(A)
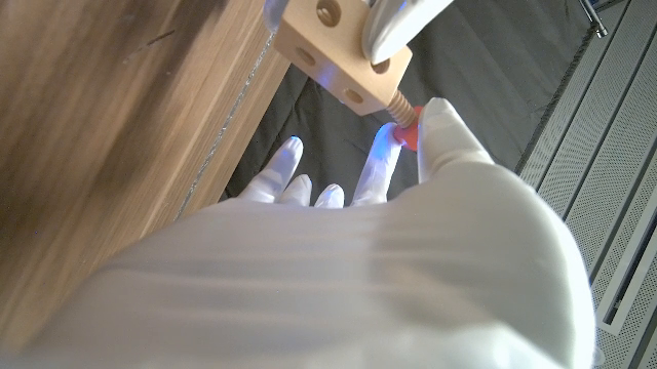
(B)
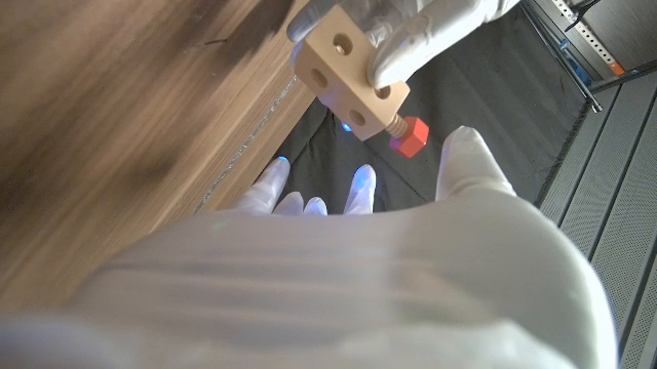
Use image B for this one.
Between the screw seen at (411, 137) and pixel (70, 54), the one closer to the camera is pixel (70, 54).
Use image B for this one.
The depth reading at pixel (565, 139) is 0.857 metres.
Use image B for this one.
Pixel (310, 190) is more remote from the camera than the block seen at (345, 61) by 0.494 metres.
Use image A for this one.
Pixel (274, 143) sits 0.568 metres from the camera.
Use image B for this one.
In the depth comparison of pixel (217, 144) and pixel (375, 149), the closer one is pixel (217, 144).
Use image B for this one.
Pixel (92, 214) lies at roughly 0.142 metres from the camera.
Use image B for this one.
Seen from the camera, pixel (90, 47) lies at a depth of 0.088 metres.
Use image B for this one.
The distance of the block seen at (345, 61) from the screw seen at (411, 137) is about 0.056 metres.
